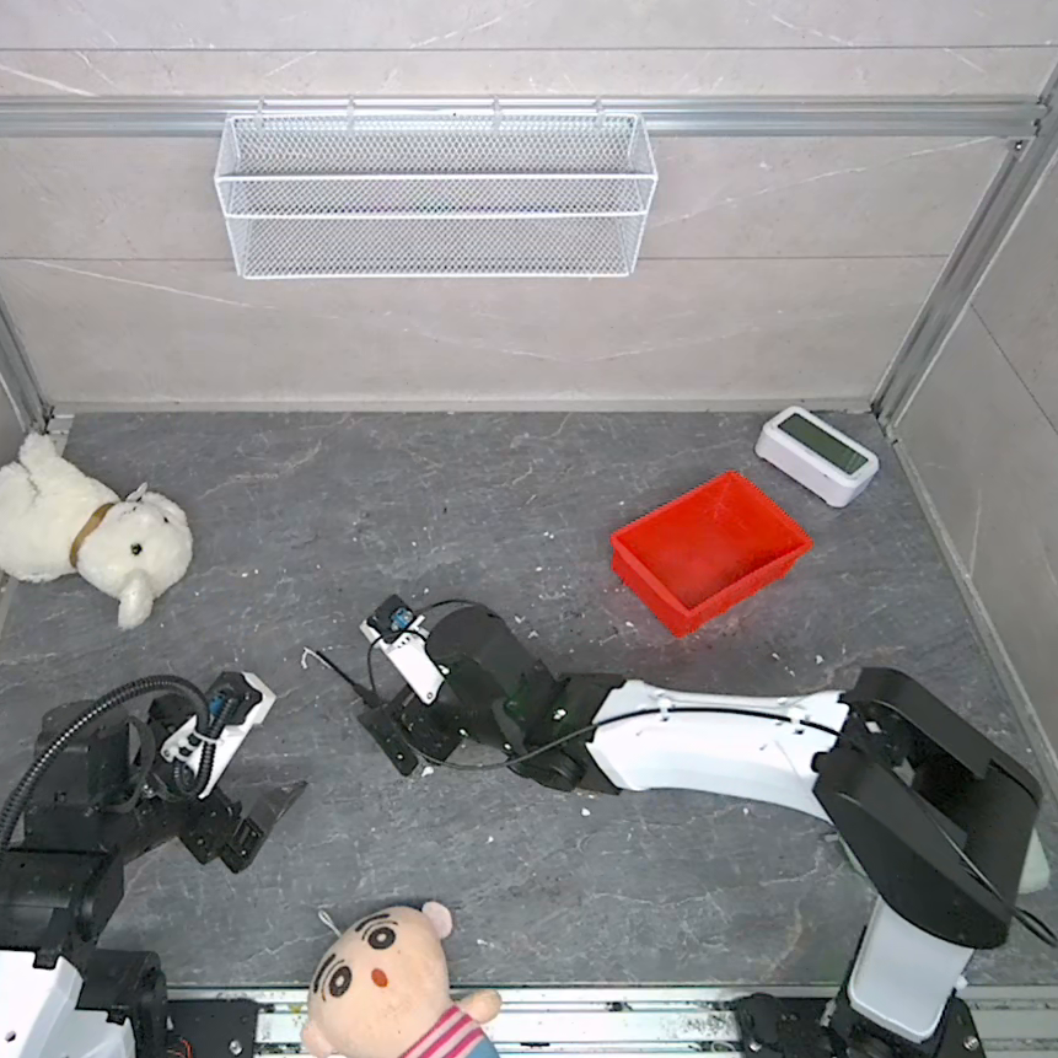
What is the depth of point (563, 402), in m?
1.277
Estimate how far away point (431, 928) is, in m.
0.763
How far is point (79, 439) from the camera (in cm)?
120.9
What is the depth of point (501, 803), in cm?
88.8
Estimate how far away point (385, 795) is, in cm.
89.3
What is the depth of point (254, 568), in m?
1.074
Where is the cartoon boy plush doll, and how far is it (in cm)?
(381, 993), 69.6 cm
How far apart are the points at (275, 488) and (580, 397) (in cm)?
44.7
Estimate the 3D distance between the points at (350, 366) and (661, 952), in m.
0.788
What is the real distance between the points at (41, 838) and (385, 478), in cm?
65.1
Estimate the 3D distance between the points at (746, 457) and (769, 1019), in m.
0.662
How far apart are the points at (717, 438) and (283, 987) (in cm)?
84.1
